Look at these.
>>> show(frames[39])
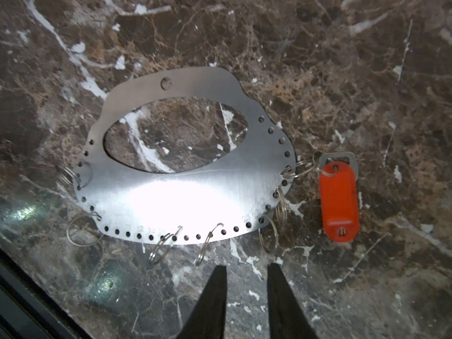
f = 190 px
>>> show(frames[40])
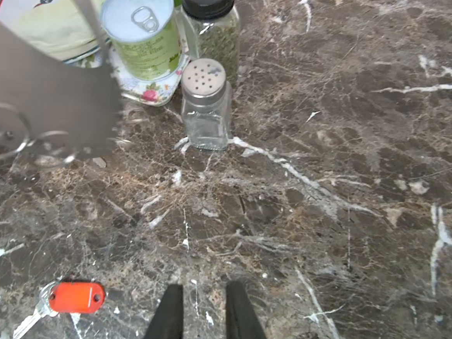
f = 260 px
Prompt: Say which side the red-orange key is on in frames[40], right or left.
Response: left

